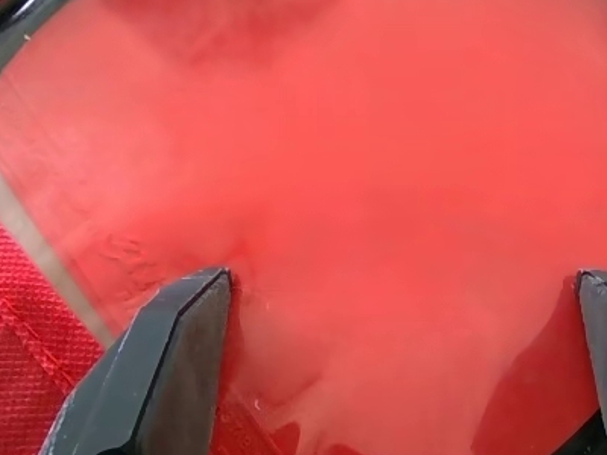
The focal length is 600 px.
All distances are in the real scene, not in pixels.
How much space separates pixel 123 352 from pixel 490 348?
2.87 inches

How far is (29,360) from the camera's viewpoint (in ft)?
0.378

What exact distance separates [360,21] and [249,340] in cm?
8.0

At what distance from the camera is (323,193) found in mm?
134

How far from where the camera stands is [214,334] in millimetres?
113

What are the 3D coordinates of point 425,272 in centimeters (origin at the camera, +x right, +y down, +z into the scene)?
(2.6, 1.0, 12.7)

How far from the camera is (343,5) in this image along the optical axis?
0.484 ft

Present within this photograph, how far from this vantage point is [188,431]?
9.4cm

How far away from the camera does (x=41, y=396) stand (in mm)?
113

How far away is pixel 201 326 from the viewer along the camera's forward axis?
0.105 meters

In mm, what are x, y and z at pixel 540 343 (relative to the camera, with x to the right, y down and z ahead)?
(50, 24, 120)

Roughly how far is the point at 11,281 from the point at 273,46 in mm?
78

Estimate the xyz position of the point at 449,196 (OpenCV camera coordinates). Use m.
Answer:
(0.033, -0.007, 0.131)

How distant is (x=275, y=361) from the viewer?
0.123 meters

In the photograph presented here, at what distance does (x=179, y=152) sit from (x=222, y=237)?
0.90 inches

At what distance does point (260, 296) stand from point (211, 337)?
19mm

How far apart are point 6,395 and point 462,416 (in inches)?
3.42

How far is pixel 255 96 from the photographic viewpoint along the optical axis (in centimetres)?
14.2
